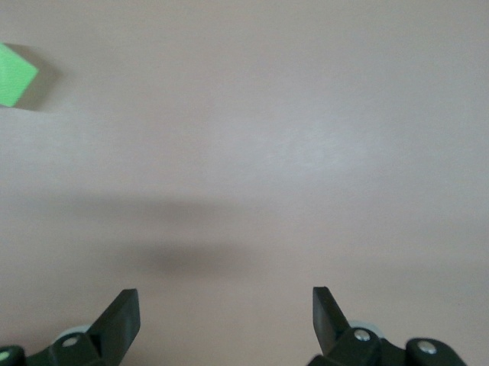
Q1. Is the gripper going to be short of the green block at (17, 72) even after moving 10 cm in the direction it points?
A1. yes

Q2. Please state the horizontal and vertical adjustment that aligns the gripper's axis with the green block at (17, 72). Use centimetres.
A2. 26.9 cm left and 17.4 cm up

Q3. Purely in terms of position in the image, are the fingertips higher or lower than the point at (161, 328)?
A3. higher

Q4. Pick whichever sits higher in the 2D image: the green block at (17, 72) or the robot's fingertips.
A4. the green block at (17, 72)

